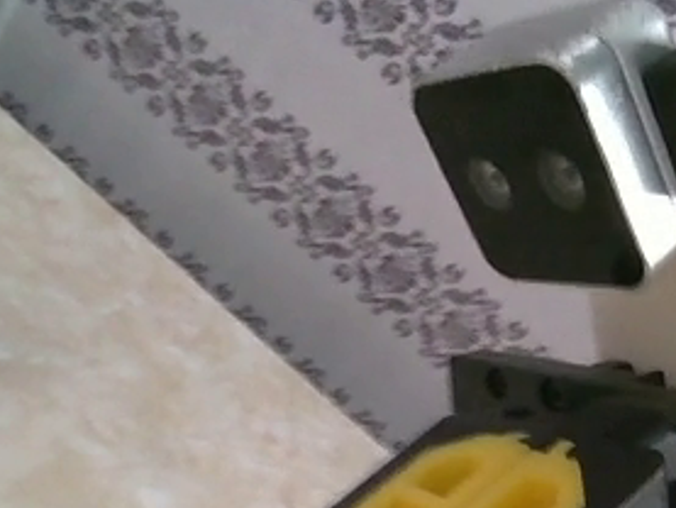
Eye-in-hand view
1. Checking: how far is the spot at (298, 91) from my camera right now?
Options: 0.08 m | 0.16 m | 0.68 m | 0.33 m
0.68 m
2. what is distance between the spot at (396, 475) and the spot at (50, 426)
Options: 0.36 m | 0.64 m
0.36 m
3. the depth at the spot at (247, 233)?
Options: 0.72 m | 0.46 m
0.72 m
